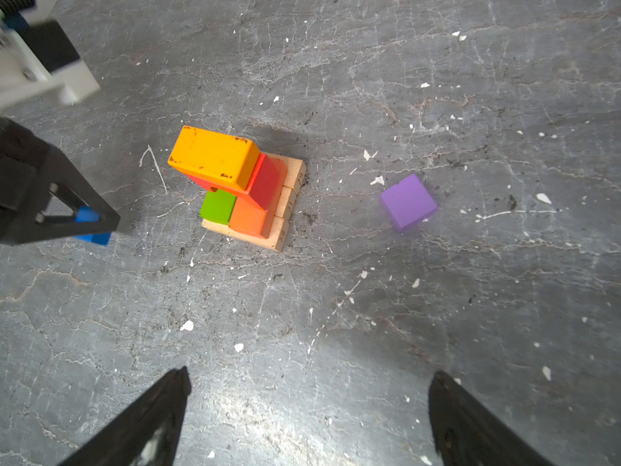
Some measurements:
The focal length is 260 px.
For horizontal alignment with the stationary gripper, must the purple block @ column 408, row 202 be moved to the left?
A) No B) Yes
B)
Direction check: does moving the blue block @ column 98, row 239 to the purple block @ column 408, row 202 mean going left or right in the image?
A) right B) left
A)
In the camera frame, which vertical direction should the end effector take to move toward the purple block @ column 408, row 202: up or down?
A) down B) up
B)
